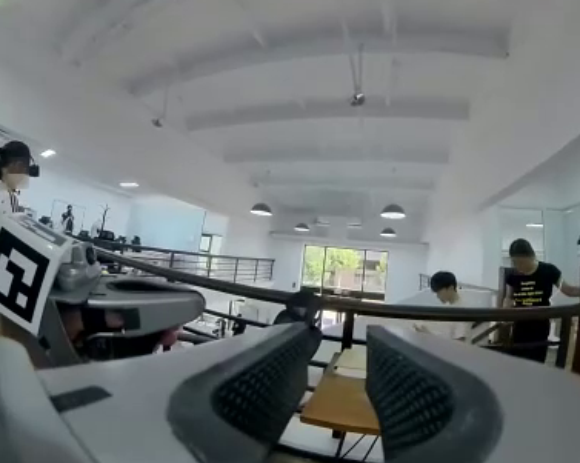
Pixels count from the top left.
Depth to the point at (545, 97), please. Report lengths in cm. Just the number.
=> 97.2
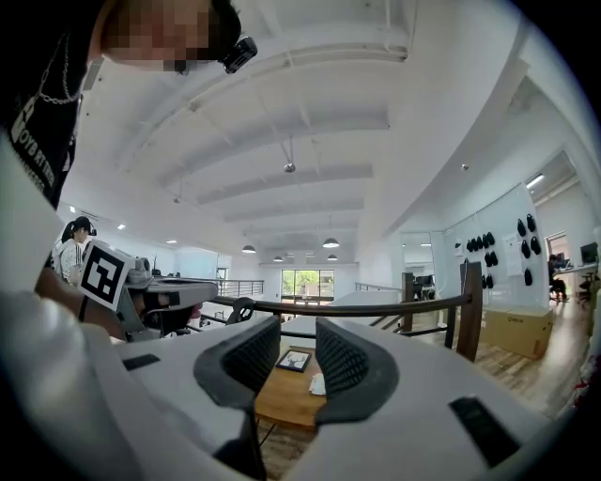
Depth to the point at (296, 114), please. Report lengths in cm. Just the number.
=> 181.2
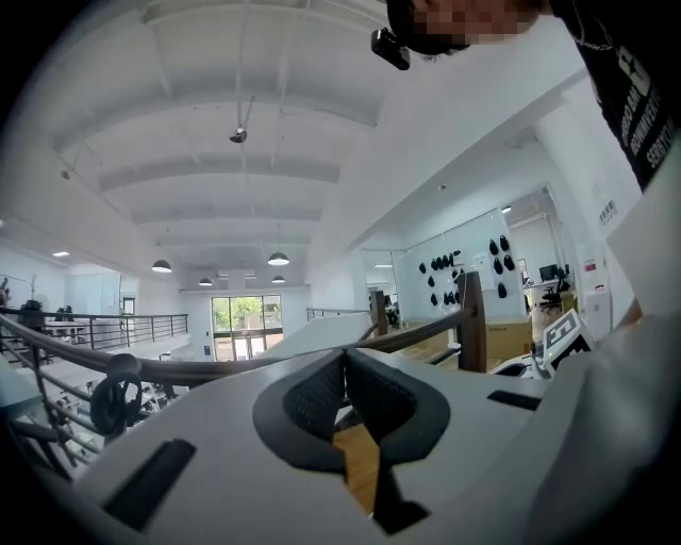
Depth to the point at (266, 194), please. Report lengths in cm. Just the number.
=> 328.1
